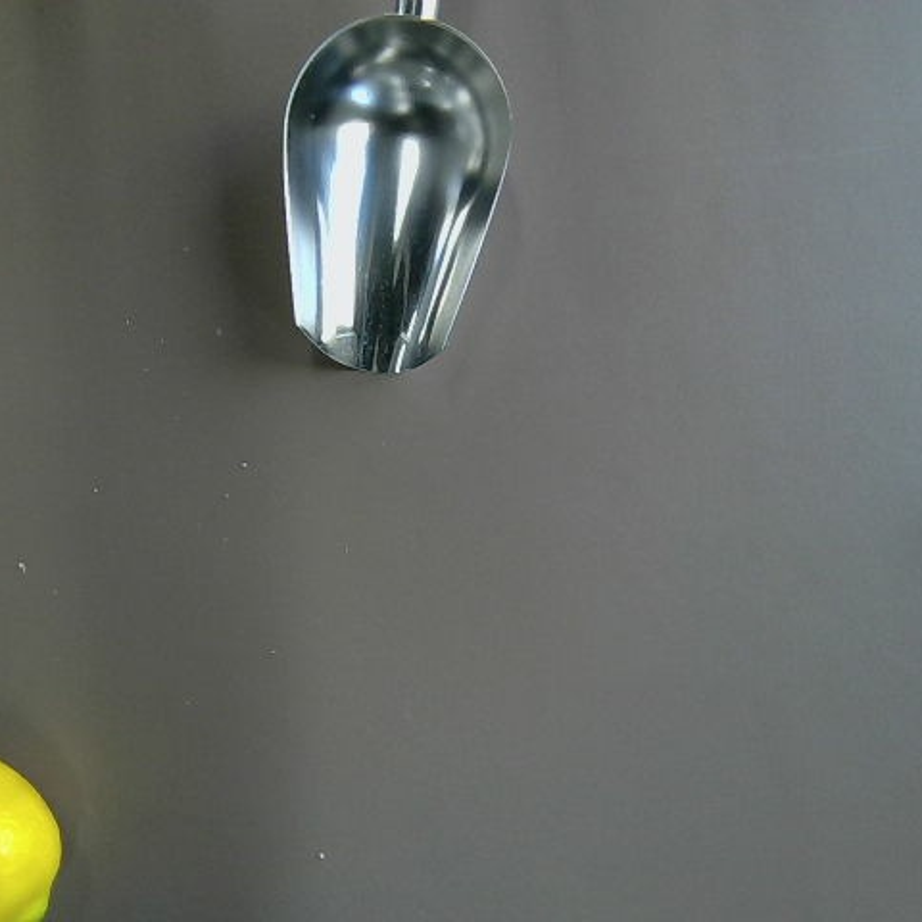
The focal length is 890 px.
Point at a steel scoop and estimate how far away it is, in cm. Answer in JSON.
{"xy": [398, 120], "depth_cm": 39.3}
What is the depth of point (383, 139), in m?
0.40
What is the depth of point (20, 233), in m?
0.42
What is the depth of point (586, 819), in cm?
39.9
